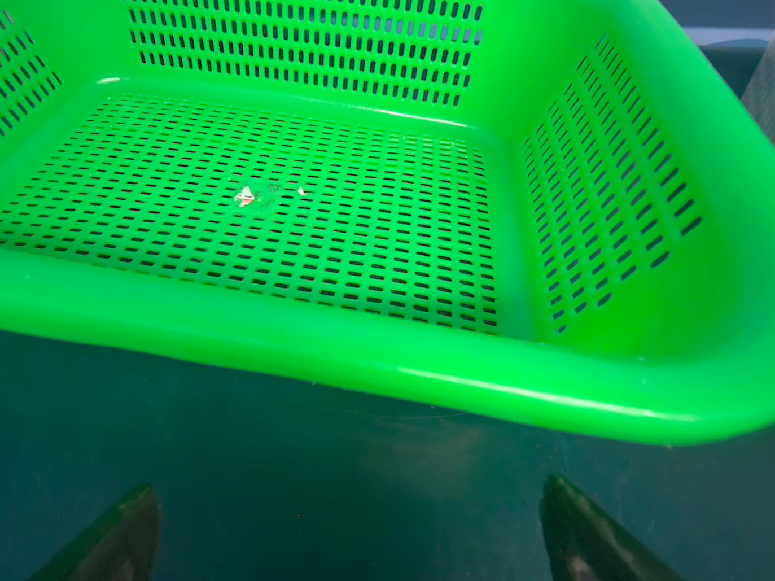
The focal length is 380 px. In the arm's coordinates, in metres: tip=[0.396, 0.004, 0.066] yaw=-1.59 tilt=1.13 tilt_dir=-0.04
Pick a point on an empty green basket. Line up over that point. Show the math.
Empty green basket: pixel (340, 349)
Going straight down, the gripper lands at: (339, 511)
Gap right in the picture ≈ -0.002 m
Gap up in the picture ≈ 0.021 m
Picture right, in the arm's axes = (cos(yaw), sin(yaw)) = (cos(-1.59), sin(-1.59)) = (-0.019, -1.000)
Picture up, in the arm's axes = (-sin(yaw), cos(yaw)) = (1.000, -0.019)
Move = gap right × picture right + gap up × picture up = -0.002 × (-0.019, -1.000) + 0.021 × (1.000, -0.019) = (0.021, 0.002) m
Goal = tip + move = (0.396, 0.004) + (0.021, 0.002) = (0.417, 0.006) m
Distance to move = √(0.021² + 0.002²) = 0.021 m
Lined up before moving (within 0.02 m)? 0.021 ≥ 0.02, so no
